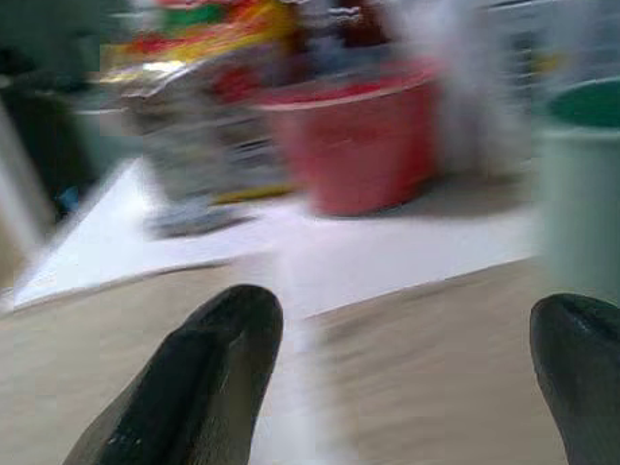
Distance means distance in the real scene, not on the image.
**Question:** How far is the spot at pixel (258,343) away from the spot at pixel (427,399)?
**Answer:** 4.8 inches

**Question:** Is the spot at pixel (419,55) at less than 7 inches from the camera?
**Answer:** no

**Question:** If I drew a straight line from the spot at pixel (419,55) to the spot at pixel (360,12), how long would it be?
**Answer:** 4.0 inches

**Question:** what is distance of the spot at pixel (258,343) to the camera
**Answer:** 3.6 inches

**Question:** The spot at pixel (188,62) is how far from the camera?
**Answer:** 16.5 inches

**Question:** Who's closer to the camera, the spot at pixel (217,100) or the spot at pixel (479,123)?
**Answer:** the spot at pixel (479,123)

